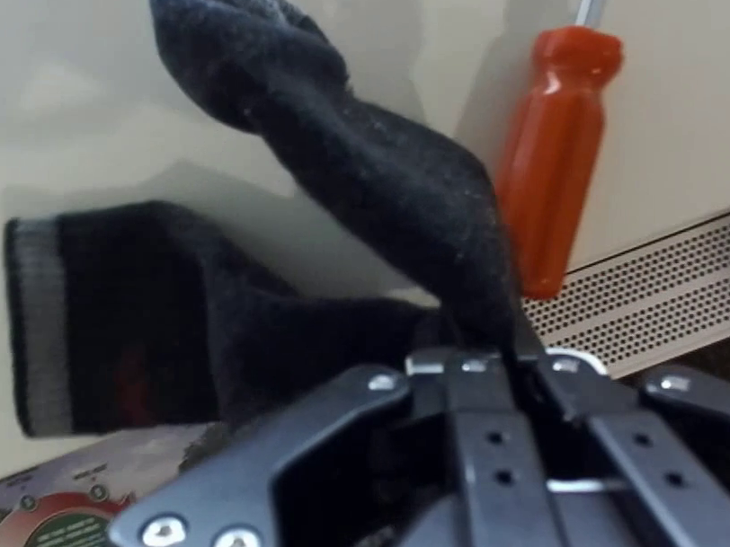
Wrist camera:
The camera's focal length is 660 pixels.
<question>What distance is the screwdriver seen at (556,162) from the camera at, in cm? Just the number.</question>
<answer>21</answer>
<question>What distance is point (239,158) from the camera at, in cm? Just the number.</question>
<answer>23</answer>
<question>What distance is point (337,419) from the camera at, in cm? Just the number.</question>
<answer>11</answer>
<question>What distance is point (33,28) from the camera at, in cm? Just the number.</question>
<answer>22</answer>
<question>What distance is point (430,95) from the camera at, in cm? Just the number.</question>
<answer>24</answer>
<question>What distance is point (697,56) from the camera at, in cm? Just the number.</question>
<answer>24</answer>
